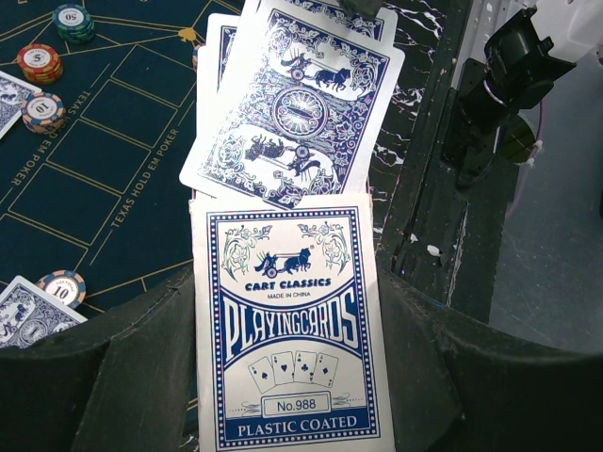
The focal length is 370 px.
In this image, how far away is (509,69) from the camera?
1.373 ft

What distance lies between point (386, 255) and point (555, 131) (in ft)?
1.20

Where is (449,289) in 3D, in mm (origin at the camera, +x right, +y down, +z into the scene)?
(185, 72, 438)

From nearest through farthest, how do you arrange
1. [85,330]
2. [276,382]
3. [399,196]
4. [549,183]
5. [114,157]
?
[85,330], [276,382], [114,157], [399,196], [549,183]

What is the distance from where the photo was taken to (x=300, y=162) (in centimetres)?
13.8

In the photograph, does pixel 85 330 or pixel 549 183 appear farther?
pixel 549 183

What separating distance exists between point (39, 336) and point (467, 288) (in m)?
0.45

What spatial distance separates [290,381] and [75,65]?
46.8 centimetres

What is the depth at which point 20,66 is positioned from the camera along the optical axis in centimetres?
40.0

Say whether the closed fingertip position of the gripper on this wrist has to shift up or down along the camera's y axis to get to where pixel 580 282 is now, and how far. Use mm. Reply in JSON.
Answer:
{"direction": "down", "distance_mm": 52}

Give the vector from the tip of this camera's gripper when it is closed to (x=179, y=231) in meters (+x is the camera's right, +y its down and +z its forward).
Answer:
(-0.120, -0.016, 0.242)

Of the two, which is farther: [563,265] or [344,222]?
[563,265]

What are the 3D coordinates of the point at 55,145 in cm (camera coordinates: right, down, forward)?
(-25.8, -9.0, 39.3)

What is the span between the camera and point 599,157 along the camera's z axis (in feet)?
1.85

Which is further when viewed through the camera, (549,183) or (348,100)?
(549,183)

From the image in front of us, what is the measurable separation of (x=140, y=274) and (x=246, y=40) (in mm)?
288

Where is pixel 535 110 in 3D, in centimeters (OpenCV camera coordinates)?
(37.6, -18.5, 56.9)

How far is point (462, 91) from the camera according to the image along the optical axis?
53.6 cm

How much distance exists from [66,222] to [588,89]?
798mm

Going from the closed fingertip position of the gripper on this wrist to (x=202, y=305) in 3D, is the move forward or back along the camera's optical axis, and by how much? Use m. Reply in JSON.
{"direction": "back", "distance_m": 0.025}

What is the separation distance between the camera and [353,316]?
0.13m

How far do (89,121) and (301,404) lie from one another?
0.41 meters

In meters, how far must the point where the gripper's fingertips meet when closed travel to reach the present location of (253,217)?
0.03

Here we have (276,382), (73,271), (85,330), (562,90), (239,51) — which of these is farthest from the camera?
(562,90)

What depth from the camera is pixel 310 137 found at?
0.460 feet

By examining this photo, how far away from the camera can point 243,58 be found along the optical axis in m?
0.14

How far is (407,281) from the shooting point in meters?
0.43
